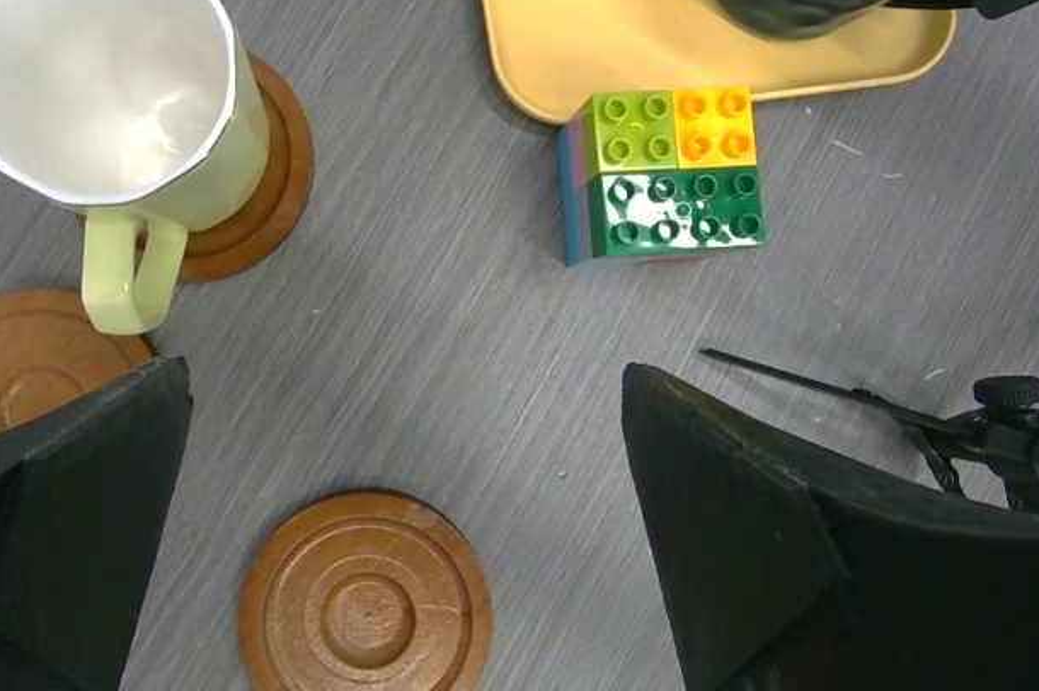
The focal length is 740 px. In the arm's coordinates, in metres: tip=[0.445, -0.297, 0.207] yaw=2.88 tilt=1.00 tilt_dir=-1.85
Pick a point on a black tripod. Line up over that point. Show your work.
Black tripod: at (1019, 436)
Going straight down, the gripper lands at: (397, 377)
Error right in the picture ≈ 0.233 m
Error up in the picture ≈ -0.024 m
Picture right, in the arm's axes = (cos(yaw), sin(yaw)) = (cos(2.88), sin(2.88)) = (-0.966, 0.259)
Picture up, in the arm's axes = (-sin(yaw), cos(yaw)) = (-0.259, -0.966)
Move = error right × picture right + error up × picture up = 0.233 × (-0.966, 0.259) + (-0.024) × (-0.259, -0.966) = (-0.219, 0.084) m
Target = tip + move = (0.445, -0.297) + (-0.219, 0.084) = (0.226, -0.213) m
Distance to move = √((-0.219)² + 0.084²) = 0.235 m
Lined up before moving (within 0.02 m)? 0.235 ≥ 0.02, so no
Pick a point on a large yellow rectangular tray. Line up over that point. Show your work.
Large yellow rectangular tray: at (603, 17)
Going straight down, the gripper lands at: (397, 377)
Error right in the picture ≈ 0.096 m
Error up in the picture ≈ 0.168 m
Picture right, in the arm's axes = (cos(yaw), sin(yaw)) = (cos(2.88), sin(2.88)) = (-0.966, 0.259)
Picture up, in the arm's axes = (-sin(yaw), cos(yaw)) = (-0.259, -0.966)
Move = error right × picture right + error up × picture up = 0.096 × (-0.966, 0.259) + 0.168 × (-0.259, -0.966) = (-0.136, -0.137) m
Target = tip + move = (0.445, -0.297) + (-0.136, -0.137) = (0.309, -0.434) m
Distance to move = √((-0.136)² + (-0.137)²) = 0.193 m
Lined up before moving (within 0.02 m)? 0.193 ≥ 0.02, so no
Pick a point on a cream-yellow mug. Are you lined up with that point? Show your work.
Cream-yellow mug: at (106, 94)
Going straight down, the gripper lands at: (397, 377)
Error right in the picture ≈ -0.118 m
Error up in the picture ≈ 0.112 m
Picture right, in the arm's axes = (cos(yaw), sin(yaw)) = (cos(2.88), sin(2.88)) = (-0.966, 0.259)
Picture up, in the arm's axes = (-sin(yaw), cos(yaw)) = (-0.259, -0.966)
Move = error right × picture right + error up × picture up = -0.118 × (-0.966, 0.259) + 0.112 × (-0.259, -0.966) = (0.085, -0.139) m
Target = tip + move = (0.445, -0.297) + (0.085, -0.139) = (0.530, -0.436) m
Distance to move = √(0.085² + (-0.139)²) = 0.163 m
Lined up (within 0.02 m)? 0.163 ≥ 0.02, so no
